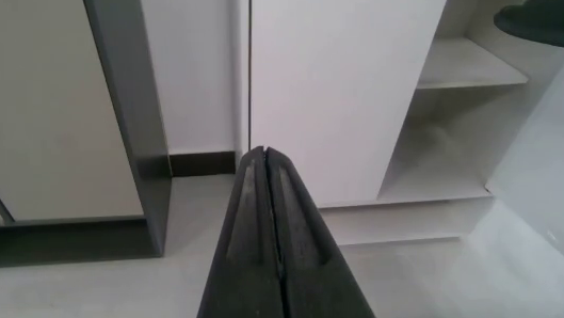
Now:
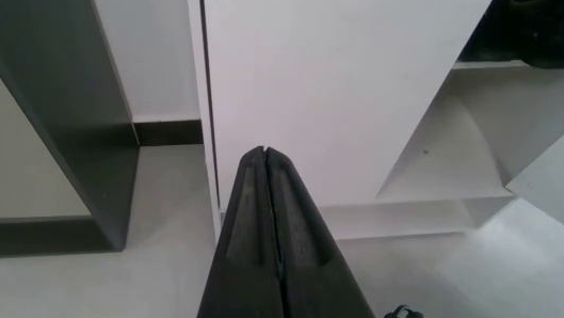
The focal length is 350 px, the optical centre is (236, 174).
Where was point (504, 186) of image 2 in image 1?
[483, 186]
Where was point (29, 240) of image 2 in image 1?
[82, 250]
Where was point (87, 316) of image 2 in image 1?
[133, 312]
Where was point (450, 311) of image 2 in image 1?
[455, 301]
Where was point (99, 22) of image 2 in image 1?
[152, 72]
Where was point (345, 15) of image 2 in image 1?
[341, 42]
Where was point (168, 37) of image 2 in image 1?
[204, 83]
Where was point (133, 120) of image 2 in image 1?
[169, 152]
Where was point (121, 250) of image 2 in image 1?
[160, 259]
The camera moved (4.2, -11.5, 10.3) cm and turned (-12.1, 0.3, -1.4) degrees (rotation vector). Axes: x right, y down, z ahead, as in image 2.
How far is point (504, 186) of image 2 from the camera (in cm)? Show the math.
Same point in image 1: (483, 186)
Lens distortion: small
Corrected for the turn = (483, 186) rotated by (12.1, -0.3, 1.4) degrees = (484, 118)
Disparity in y = 118 - 186 = -68 px
Pixels from centre = 118 - 174 = -56 px
Depth = (focal length * move down - pixels from centre * move ahead) / disparity = (350 * (-11.5) - (-56) * 10.3) / (-68) = (-4025 - (-576.8)) / (-68) = -3448.2 / (-68) = 50.7 cm
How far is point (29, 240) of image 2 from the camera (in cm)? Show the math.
Same point in image 1: (82, 250)
Lens distortion: small
Corrected for the turn = (82, 250) rotated by (12.1, -0.3, 1.4) degrees = (82, 171)
Disparity in y = 171 - 240 = -69 px
Pixels from centre = 171 - 174 = -3 px
Depth = (focal length * move down - pixels from centre * move ahead) / disparity = (350 * (-11.5) - (-3) * 10.3) / (-69) = (-4025 - (-30.9)) / (-69) = -3994.1 / (-69) = 57.9 cm
